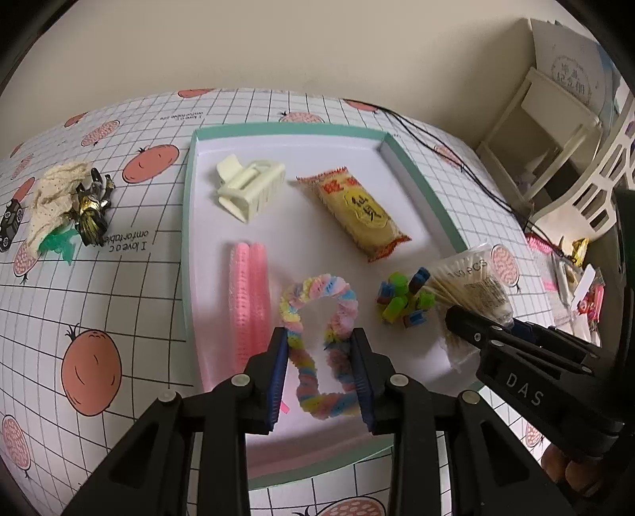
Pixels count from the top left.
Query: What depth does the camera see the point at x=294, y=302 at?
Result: 11.7 cm, roughly.
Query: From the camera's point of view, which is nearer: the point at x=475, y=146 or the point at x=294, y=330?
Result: The point at x=294, y=330, I think.
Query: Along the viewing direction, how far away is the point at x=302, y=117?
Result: Around 29.2 cm.
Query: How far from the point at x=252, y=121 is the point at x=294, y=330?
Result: approx 28.0 cm
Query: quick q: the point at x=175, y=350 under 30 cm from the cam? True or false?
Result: true
